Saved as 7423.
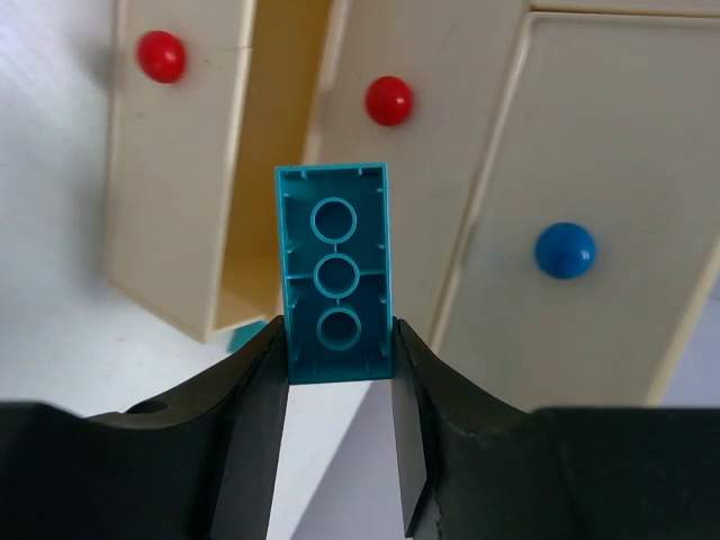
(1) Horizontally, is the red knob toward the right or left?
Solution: Left
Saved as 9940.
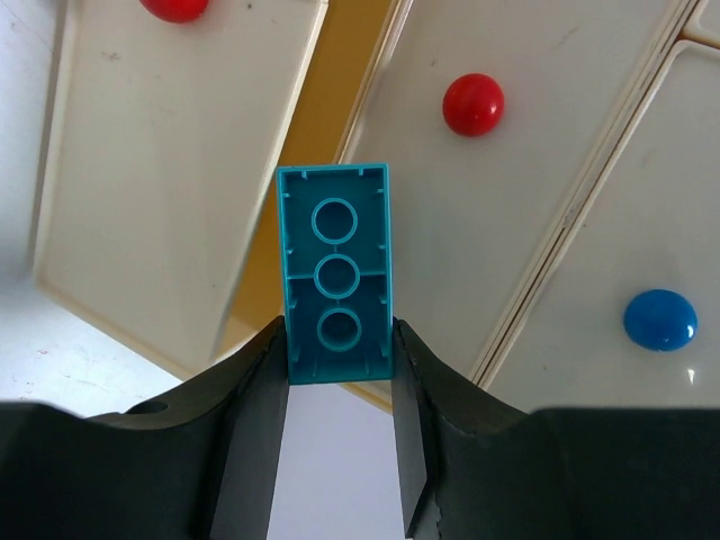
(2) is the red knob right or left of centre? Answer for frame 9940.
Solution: Right
